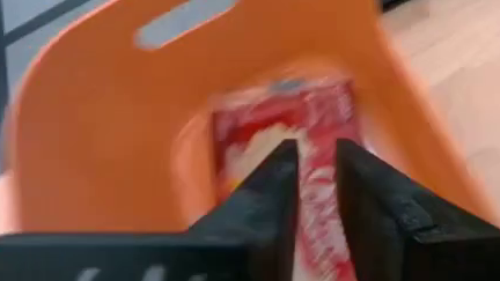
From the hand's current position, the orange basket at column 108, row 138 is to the left.
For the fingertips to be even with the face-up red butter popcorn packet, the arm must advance 5 in.
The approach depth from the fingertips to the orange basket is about 3 in.
